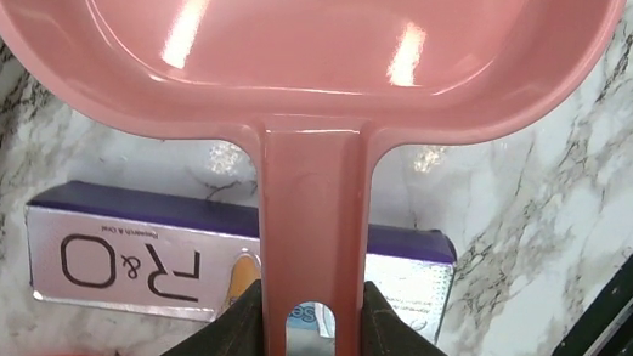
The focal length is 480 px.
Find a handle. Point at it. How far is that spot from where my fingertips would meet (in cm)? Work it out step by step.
Where the fingertips would meet: at (315, 291), depth: about 14.9 cm
Handle: at (315, 180), depth: about 10.7 cm
Ahead = object depth - fingertip depth = 10.7 - 14.9 = -4.2 cm
Right of the fingertips: about 0.2 cm
Down from the fingertips: about -3.0 cm
Straight-line distance = sqrt(ahead^2 + right^2 + down^2) = sqrt((-4.2)^2 + 0.2^2 + (-3.0)^2) = 5.2 cm
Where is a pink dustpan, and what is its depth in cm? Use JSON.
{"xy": [321, 52], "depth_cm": 12.8}
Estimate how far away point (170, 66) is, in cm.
12.7
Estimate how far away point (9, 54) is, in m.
0.210
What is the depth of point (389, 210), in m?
0.240
